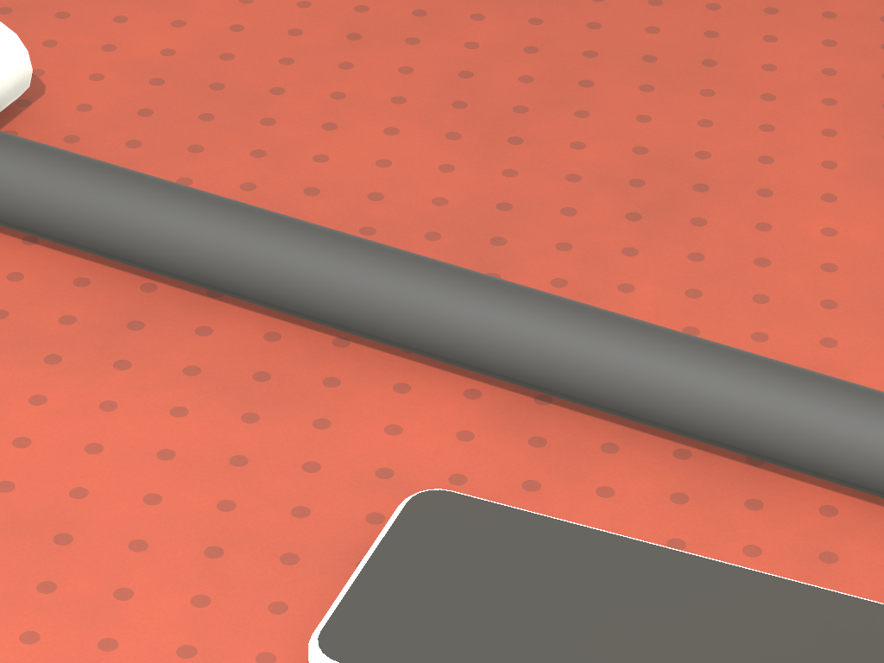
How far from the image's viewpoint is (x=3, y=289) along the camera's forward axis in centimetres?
80.4

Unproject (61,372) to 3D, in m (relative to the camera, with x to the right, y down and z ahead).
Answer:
(-0.098, 0.011, 0.773)

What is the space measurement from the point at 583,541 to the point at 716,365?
0.062m

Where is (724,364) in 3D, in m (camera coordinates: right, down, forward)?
(0.070, 0.008, 0.740)

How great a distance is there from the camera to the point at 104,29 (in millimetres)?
923

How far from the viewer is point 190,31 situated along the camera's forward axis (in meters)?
0.924

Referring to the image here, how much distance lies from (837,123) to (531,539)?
0.761 feet

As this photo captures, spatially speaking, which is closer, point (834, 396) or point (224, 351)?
point (834, 396)

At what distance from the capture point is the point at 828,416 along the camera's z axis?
28.63 inches

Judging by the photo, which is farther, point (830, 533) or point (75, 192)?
point (75, 192)

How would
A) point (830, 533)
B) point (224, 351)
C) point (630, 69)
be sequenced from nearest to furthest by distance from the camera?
point (830, 533), point (224, 351), point (630, 69)

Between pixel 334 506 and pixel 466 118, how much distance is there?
190mm

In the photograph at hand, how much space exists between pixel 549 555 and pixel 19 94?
25.8 cm

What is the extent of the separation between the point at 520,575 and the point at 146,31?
29.2cm

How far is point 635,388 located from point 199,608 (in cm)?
12.5

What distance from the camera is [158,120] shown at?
0.879m

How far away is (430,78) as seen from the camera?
90.3cm

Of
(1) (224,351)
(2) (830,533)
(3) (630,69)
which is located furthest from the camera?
(3) (630,69)

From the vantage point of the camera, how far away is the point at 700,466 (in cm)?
74.7

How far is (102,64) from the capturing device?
35.66 inches

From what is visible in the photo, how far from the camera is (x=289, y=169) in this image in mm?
858

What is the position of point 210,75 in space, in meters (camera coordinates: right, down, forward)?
(-0.070, -0.077, 0.902)

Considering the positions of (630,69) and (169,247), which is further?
(630,69)
